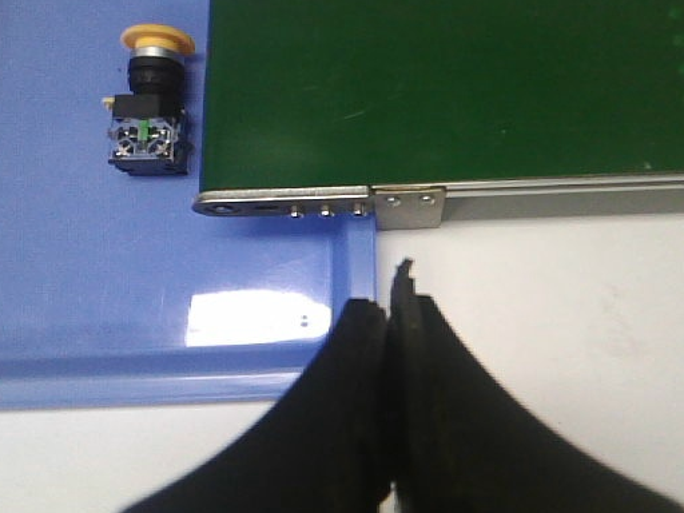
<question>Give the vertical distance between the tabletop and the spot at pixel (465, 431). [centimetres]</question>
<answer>approximately 26.4 centimetres</answer>
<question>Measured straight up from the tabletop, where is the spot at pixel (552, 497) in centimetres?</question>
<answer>approximately 27.5 centimetres</answer>
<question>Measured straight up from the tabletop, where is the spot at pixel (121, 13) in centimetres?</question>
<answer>approximately 0.0 centimetres</answer>
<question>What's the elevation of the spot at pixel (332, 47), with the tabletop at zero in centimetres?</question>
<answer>approximately 6.5 centimetres</answer>
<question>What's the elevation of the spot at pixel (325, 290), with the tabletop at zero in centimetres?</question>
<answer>approximately 0.0 centimetres</answer>
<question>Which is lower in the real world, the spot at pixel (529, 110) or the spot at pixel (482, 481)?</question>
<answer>the spot at pixel (529, 110)</answer>
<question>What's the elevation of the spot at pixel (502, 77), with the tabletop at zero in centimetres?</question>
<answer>approximately 6.6 centimetres</answer>
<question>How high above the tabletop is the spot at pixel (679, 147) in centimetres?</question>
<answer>approximately 6.7 centimetres</answer>
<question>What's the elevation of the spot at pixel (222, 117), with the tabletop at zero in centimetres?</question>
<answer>approximately 6.5 centimetres</answer>
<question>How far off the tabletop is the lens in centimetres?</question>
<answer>approximately 34.2 centimetres</answer>
